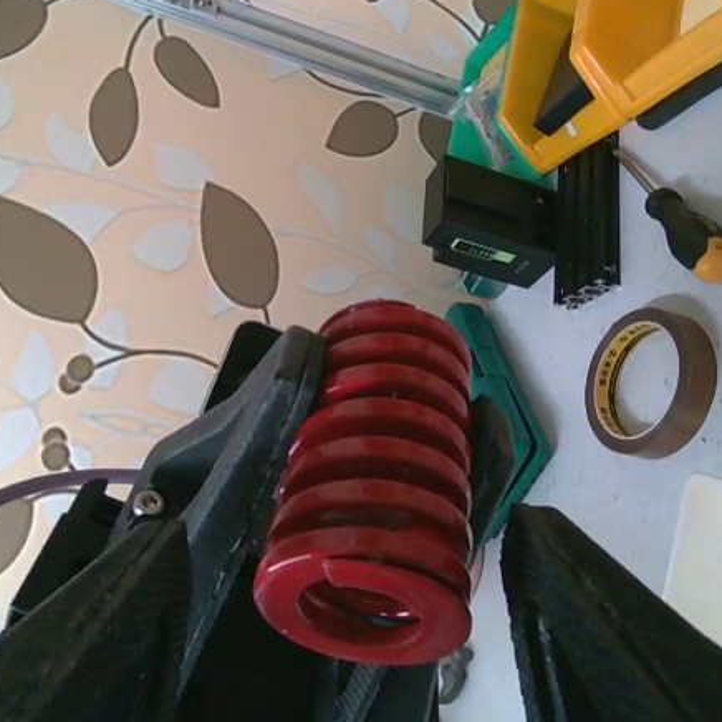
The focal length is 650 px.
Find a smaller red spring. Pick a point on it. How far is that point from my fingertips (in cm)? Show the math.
Where the fingertips would meet: at (334, 543), depth: about 9.6 cm
Smaller red spring: at (363, 580), depth: about 8.3 cm
Ahead = object depth - fingertip depth = 8.3 - 9.6 = -1.3 cm
Right of the fingertips: about 0.4 cm
Down from the fingertips: about 0.0 cm
Straight-line distance = sqrt(ahead^2 + right^2 + down^2) = sqrt((-1.3)^2 + 0.4^2 + 0.0^2) = 1.4 cm
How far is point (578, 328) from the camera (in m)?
0.528
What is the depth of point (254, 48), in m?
0.745
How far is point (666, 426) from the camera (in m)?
0.390
